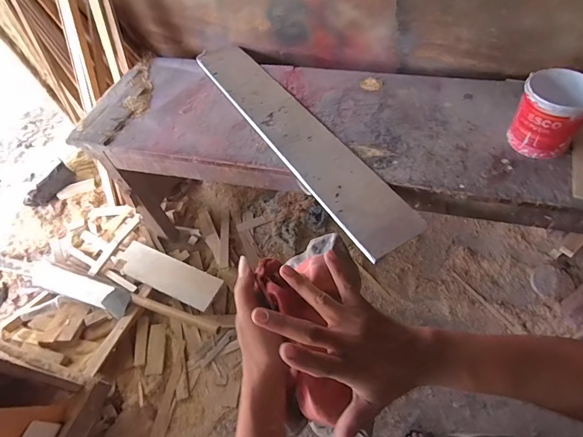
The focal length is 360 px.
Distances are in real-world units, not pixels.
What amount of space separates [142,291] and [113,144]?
2.412 ft

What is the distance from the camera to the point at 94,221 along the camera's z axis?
2.182 m

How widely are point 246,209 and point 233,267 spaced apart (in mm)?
421

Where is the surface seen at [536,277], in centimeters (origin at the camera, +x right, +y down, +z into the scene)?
(114.1, 27.2, 159.0)

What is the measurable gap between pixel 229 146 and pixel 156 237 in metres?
0.867

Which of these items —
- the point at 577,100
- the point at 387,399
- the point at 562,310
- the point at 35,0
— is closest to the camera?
the point at 387,399

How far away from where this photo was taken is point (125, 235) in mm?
1986

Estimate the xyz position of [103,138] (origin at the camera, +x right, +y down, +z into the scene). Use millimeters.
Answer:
(-704, -306, 1410)

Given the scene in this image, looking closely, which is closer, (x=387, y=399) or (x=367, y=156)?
(x=387, y=399)

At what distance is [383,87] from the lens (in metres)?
1.359

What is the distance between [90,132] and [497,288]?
6.019 feet

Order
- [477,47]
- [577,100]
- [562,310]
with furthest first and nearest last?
[562,310] → [477,47] → [577,100]

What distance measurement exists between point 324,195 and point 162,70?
3.526ft

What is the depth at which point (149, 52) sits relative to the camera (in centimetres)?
191.1

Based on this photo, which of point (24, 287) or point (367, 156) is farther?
point (24, 287)

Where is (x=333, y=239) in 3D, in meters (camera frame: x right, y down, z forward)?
(0.062, 0.030, 0.518)

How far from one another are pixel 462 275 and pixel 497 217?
0.668 metres

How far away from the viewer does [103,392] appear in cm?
147.3

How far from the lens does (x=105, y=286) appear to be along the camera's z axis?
1823mm

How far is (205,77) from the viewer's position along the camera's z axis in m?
1.537

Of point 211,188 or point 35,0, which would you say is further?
point 211,188

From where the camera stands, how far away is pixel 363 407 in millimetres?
334

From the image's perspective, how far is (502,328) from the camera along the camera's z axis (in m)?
1.506
